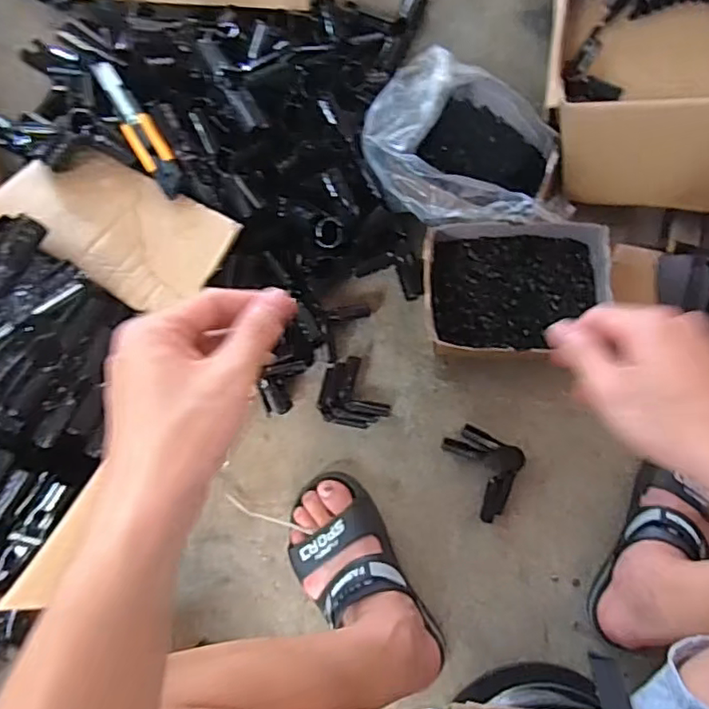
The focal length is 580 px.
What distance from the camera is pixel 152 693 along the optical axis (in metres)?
0.291

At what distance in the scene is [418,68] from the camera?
2.204 ft

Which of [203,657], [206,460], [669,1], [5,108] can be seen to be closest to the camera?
[206,460]

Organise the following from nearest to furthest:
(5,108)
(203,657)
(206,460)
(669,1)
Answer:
1. (206,460)
2. (203,657)
3. (669,1)
4. (5,108)

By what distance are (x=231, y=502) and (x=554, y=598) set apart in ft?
1.320

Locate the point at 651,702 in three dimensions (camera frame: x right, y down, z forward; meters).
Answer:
(0.245, 0.281, 0.468)

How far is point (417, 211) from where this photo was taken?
673 millimetres

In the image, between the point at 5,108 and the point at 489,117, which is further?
the point at 5,108

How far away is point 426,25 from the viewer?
31.66 inches

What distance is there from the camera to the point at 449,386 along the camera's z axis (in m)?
0.729

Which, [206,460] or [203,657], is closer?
[206,460]

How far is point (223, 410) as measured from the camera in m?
0.302

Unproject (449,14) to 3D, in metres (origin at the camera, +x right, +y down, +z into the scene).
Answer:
(0.142, -0.497, 0.806)

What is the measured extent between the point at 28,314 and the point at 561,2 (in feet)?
2.262

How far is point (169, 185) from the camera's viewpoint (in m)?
0.683

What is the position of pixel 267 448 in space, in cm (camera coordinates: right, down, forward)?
(-9.9, 11.2, 75.5)

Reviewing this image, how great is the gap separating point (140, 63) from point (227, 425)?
1.877 ft

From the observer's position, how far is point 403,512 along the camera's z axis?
0.722 m

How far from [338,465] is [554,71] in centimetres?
53.8

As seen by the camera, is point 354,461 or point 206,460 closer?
point 206,460

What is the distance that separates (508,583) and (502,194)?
0.456 meters

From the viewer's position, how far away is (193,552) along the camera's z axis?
29.53 inches

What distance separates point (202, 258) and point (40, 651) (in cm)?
46.1
